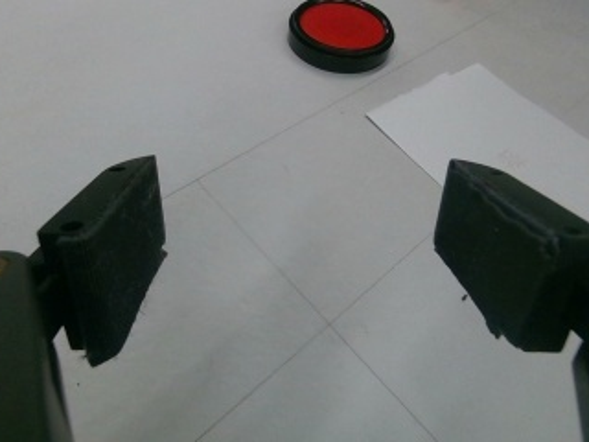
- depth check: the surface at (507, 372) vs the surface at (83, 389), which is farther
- the surface at (507, 372)
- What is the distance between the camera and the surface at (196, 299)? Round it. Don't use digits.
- sixteen centimetres
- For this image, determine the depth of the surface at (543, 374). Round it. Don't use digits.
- sixteen centimetres
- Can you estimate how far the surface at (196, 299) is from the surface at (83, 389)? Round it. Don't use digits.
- five centimetres
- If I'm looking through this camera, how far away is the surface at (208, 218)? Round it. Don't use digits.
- eighteen centimetres
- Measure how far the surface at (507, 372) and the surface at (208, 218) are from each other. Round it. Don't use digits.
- fourteen centimetres
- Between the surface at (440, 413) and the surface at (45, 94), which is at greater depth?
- the surface at (45, 94)
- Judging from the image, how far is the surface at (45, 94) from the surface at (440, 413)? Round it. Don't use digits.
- twenty-five centimetres
